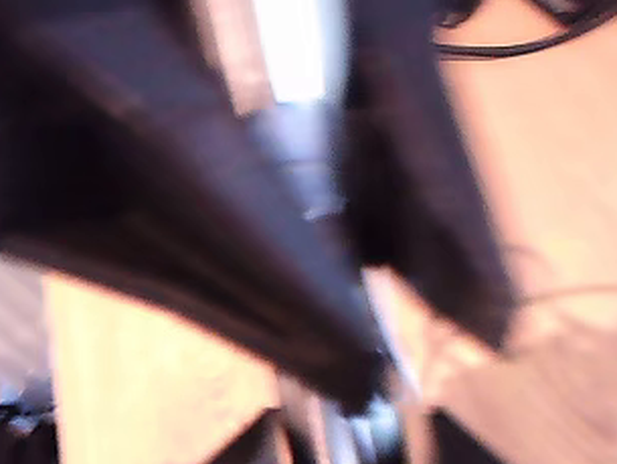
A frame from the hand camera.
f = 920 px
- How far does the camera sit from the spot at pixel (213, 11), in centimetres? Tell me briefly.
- The depth of the spot at pixel (213, 11) is 10.6 centimetres.
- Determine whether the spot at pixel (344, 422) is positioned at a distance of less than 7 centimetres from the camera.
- nope
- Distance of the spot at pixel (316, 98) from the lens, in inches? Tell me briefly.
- The estimated depth of the spot at pixel (316, 98) from the camera is 4.2 inches.
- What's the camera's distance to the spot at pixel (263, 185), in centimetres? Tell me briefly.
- The spot at pixel (263, 185) appears at a camera distance of 9.9 centimetres.
